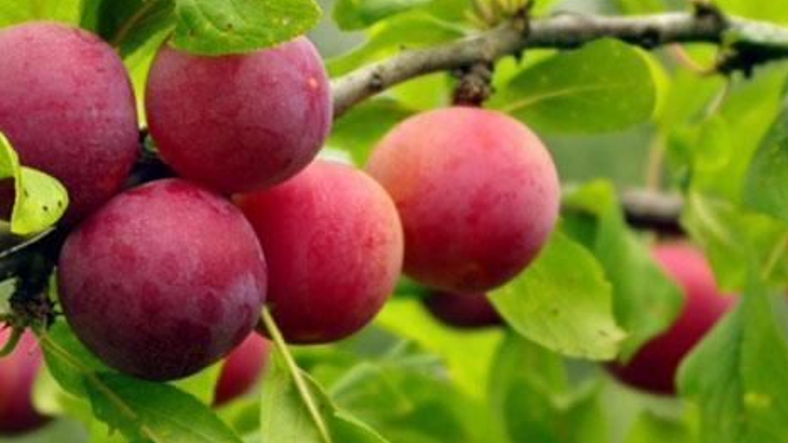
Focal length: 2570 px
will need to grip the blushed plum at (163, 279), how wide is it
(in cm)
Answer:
about 3.8 centimeters
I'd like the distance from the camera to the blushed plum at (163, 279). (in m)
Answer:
about 0.473 meters
